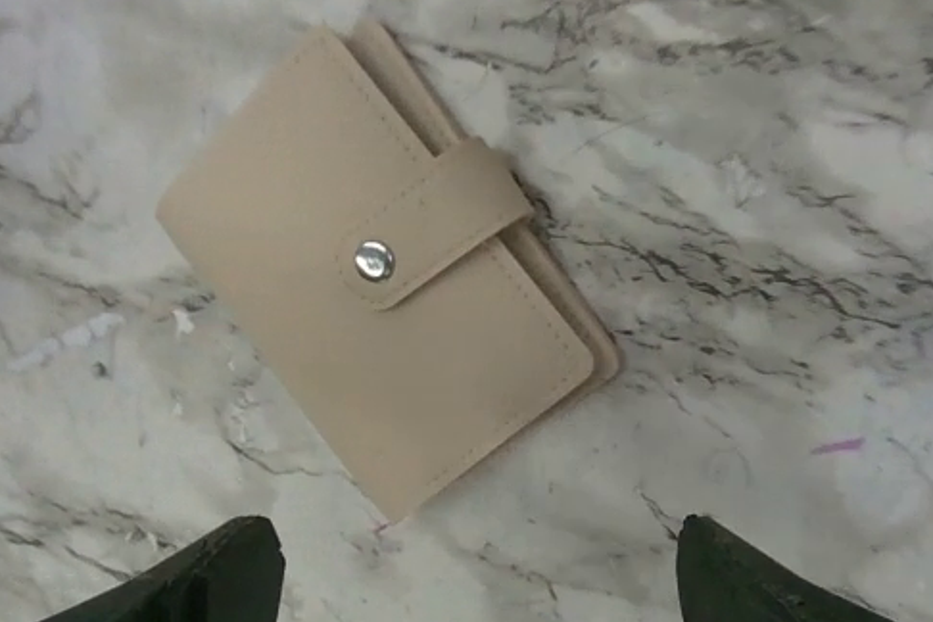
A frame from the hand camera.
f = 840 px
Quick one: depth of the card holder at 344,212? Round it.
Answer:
8 in.
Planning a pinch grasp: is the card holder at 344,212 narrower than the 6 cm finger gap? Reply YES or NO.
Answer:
NO.
